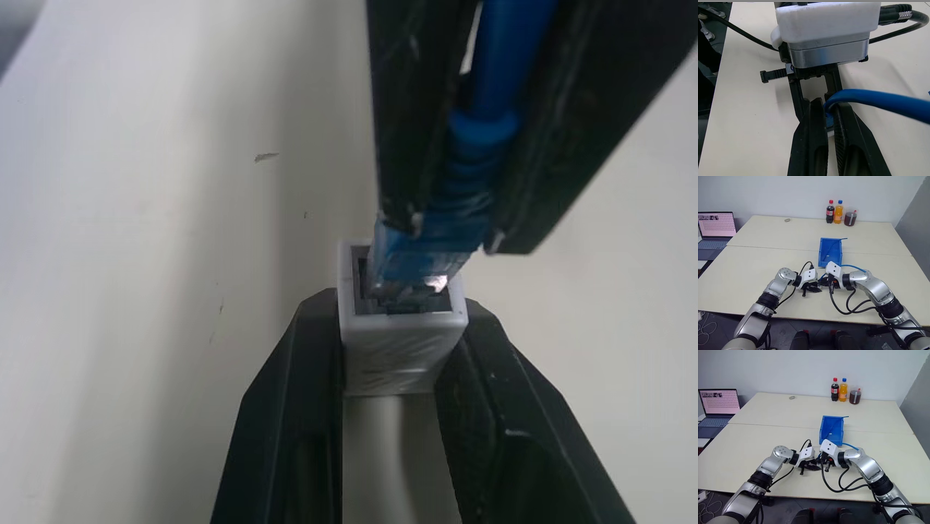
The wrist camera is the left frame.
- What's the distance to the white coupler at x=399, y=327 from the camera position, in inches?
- 2.7 inches
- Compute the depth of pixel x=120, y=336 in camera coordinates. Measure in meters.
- 0.100 meters
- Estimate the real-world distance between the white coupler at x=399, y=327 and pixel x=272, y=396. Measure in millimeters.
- 22 millimeters
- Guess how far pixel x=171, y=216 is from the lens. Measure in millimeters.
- 119 millimeters
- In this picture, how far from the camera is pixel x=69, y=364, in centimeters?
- 9.7 centimeters
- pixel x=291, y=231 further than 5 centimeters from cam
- yep
